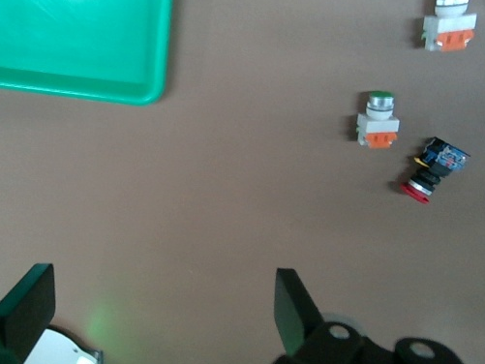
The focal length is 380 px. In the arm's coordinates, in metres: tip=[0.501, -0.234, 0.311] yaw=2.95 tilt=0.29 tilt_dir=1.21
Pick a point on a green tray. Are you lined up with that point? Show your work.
Green tray: pixel (46, 2)
Where the gripper would land: (192, 104)
Gap right in the picture ≈ -0.162 m
Gap up in the picture ≈ 0.120 m
Picture right, in the arm's axes = (cos(yaw), sin(yaw)) = (cos(2.95), sin(2.95)) = (-0.982, 0.190)
Picture up, in the arm's axes = (-sin(yaw), cos(yaw)) = (-0.190, -0.982)
Move = gap right × picture right + gap up × picture up = -0.162 × (-0.982, 0.190) + 0.120 × (-0.190, -0.982) = (0.136, -0.149) m
New position = tip + move = (0.501, -0.234) + (0.136, -0.149) = (0.637, -0.383) m
Length of the move = √(0.136² + (-0.149)²) = 0.202 m
Lined up (within 0.02 m)? 0.202 ≥ 0.02, so no
